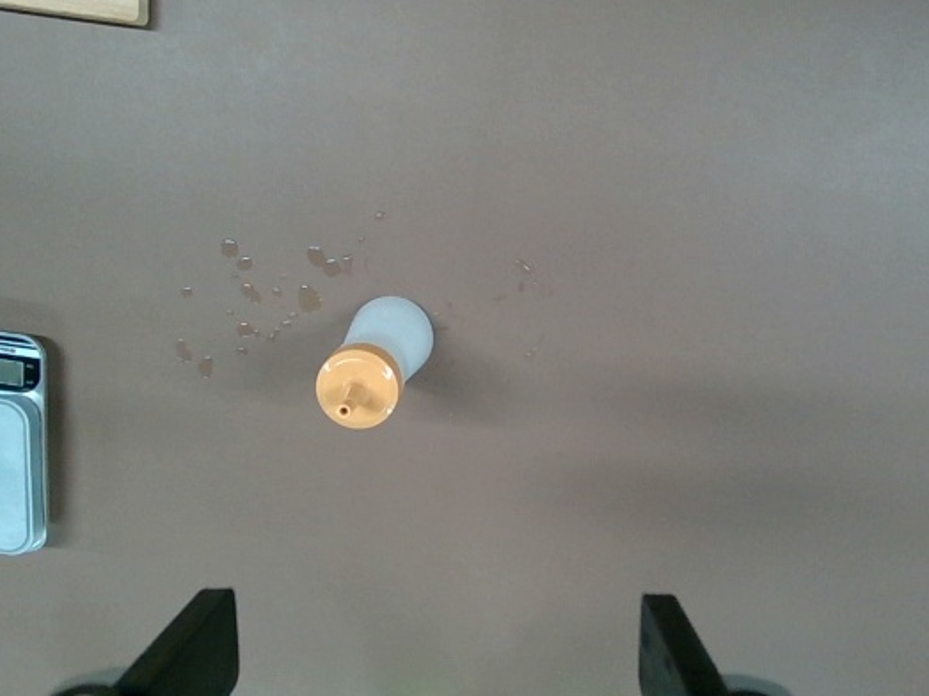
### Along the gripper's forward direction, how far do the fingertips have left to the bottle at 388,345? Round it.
32 cm

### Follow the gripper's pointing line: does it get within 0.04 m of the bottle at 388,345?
no

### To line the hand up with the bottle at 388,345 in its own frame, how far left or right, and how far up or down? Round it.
6 cm left / 3 cm up

